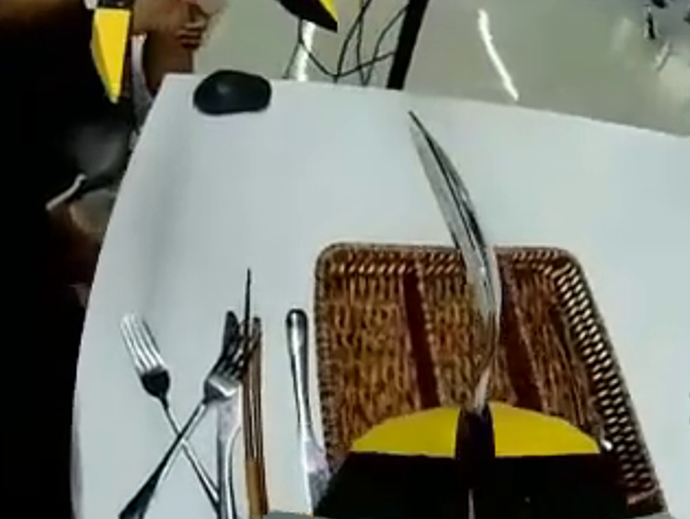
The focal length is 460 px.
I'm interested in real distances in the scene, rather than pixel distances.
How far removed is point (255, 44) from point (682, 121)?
8.946 feet

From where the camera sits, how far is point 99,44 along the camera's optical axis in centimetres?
19.2

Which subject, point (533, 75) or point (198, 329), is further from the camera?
point (533, 75)

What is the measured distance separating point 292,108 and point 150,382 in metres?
0.37

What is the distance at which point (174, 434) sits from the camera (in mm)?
339

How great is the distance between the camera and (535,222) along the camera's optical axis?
0.51m

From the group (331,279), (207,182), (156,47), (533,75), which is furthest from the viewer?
(533,75)

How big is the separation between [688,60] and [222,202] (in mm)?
4464

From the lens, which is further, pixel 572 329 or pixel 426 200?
pixel 426 200

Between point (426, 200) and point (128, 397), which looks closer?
point (128, 397)

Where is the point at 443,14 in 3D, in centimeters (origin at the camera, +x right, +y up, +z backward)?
(57.1, 157.0, -261.5)

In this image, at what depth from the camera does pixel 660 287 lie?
0.47 m

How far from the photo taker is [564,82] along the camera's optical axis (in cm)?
236.0

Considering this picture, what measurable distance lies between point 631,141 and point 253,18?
2.11m

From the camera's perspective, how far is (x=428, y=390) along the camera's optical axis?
37.5cm

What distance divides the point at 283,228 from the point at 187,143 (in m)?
0.17

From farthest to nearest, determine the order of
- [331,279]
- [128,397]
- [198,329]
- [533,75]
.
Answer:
1. [533,75]
2. [331,279]
3. [198,329]
4. [128,397]

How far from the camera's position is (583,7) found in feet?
10.44

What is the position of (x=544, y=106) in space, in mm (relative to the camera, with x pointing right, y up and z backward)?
(1040, 816, -2187)

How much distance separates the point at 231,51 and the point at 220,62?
10.6 centimetres

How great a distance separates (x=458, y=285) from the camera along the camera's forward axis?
43.9 cm

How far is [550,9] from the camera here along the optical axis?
9.769ft

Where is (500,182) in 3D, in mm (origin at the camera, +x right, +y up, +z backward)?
(191, 94, -541)
